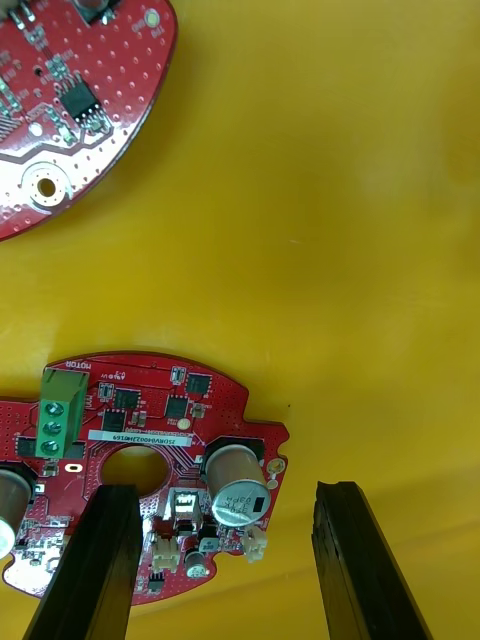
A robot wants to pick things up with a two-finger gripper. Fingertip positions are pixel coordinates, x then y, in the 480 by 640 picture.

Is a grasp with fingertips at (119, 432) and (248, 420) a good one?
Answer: No

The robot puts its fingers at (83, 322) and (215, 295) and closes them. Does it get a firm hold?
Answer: No

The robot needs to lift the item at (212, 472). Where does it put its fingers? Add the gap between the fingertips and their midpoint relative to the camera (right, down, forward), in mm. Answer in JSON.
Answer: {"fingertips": [[169, 492], [295, 453]], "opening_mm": 38, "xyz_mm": [1, 47, 114]}

